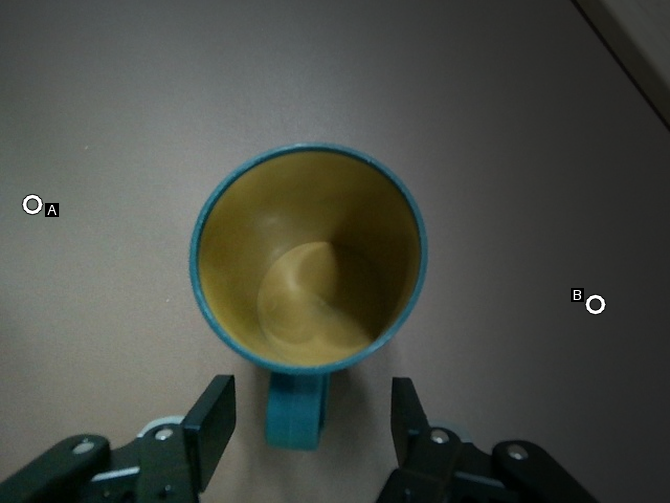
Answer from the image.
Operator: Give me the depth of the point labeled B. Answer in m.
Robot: 0.227 metres.
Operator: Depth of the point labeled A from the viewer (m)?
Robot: 0.247 metres.
